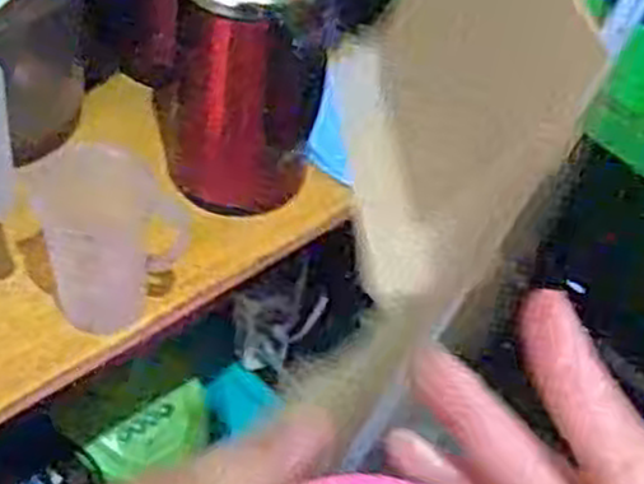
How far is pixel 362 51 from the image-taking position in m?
1.104

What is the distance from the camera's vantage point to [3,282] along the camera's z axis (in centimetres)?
83.8

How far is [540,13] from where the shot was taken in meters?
1.058

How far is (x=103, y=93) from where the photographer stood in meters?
1.065

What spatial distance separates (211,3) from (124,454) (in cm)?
37.2

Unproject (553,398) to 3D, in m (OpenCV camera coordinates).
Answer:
(0.053, 0.036, 0.246)

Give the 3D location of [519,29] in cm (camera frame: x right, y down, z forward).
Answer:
(19.3, -21.1, 106.5)

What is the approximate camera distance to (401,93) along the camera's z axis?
1095 mm

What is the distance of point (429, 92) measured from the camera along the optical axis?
43.15 inches

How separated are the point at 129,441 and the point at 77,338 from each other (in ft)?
0.329

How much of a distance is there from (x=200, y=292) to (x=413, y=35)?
1.318 feet

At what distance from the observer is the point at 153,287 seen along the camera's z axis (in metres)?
0.820

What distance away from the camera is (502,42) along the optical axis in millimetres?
1071

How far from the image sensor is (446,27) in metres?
1.074

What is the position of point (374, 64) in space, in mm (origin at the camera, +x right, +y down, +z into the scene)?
(53, -188, 1103)
